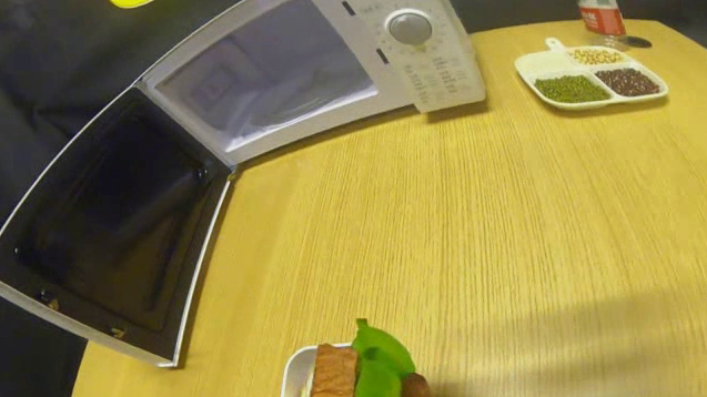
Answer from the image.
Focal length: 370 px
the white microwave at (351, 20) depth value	33.8 cm
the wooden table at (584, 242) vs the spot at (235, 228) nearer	The wooden table at (584, 242)
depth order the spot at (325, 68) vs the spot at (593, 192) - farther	The spot at (325, 68)
